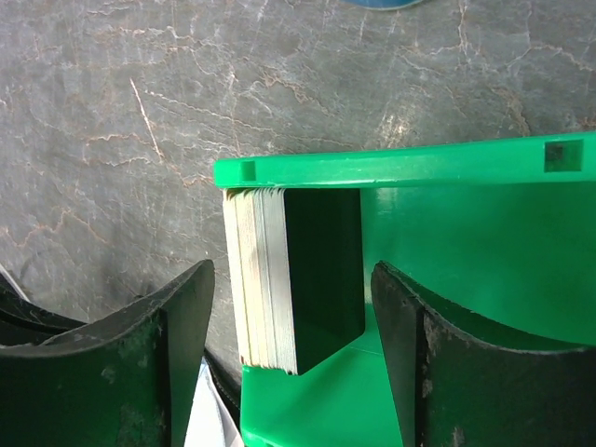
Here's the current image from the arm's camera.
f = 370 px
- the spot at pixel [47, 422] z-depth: 5.4 centimetres
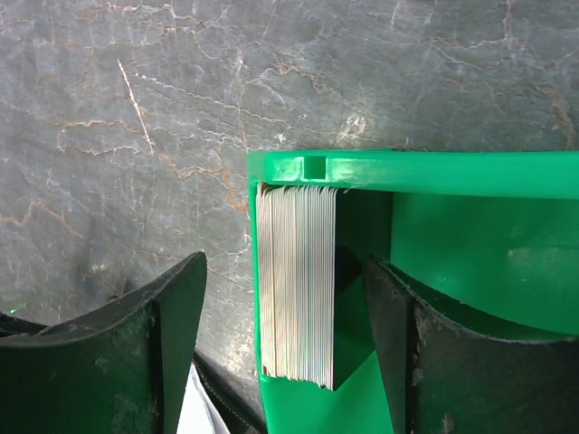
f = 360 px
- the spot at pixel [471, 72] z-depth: 14.9 centimetres
